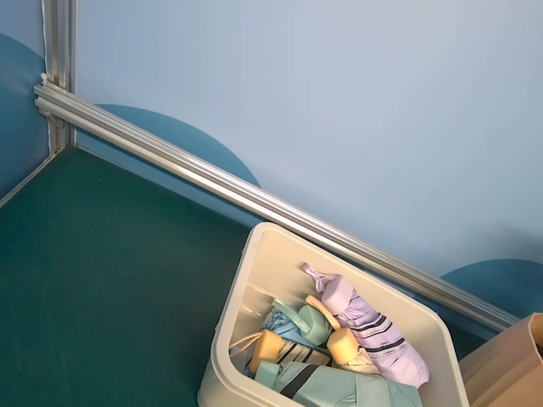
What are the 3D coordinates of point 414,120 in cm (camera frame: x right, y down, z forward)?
(19.5, -10.4, 47.9)

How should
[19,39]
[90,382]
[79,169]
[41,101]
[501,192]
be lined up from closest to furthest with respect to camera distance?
[90,382] → [19,39] → [41,101] → [79,169] → [501,192]

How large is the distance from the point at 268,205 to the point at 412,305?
0.25 metres

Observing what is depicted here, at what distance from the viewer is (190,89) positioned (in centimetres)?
47.1

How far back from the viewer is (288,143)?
0.51 metres

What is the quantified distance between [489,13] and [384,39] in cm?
10.6

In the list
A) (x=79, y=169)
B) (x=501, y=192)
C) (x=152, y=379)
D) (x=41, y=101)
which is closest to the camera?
(x=152, y=379)

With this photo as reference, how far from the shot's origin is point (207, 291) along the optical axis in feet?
1.42

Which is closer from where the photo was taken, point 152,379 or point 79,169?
point 152,379

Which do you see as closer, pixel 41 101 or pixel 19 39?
pixel 19 39

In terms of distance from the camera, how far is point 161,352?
1.122 feet

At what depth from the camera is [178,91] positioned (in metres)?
0.47

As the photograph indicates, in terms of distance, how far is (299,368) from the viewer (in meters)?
0.29

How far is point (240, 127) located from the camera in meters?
0.50

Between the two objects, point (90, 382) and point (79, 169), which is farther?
point (79, 169)

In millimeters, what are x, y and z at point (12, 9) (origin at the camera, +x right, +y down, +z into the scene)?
(-292, -204, 337)

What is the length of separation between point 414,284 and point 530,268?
20.3cm

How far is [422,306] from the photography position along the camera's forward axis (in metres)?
0.42

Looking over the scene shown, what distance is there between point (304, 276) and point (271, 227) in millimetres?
96

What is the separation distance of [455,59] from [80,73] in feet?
1.68

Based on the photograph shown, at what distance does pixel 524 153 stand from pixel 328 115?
0.28 metres

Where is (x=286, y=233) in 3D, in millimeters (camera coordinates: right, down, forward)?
(16, 38, 393)

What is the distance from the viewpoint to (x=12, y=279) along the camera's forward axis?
314mm
